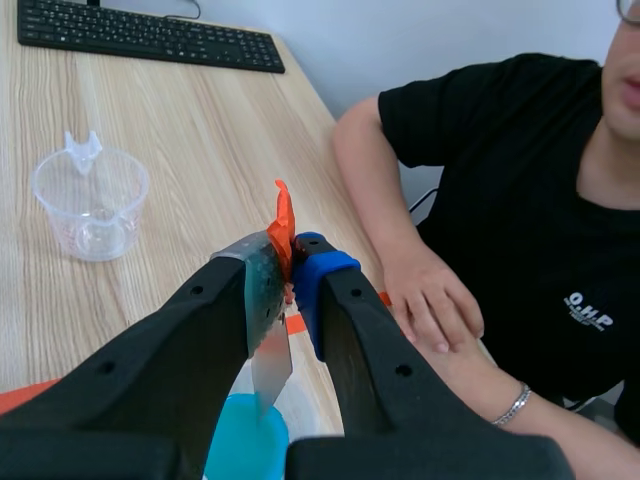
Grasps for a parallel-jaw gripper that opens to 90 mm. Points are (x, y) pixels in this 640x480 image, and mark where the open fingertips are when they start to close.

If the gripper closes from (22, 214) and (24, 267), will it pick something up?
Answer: No

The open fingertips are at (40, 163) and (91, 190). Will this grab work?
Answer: Yes

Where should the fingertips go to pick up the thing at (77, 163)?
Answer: [[103, 217], [153, 235]]

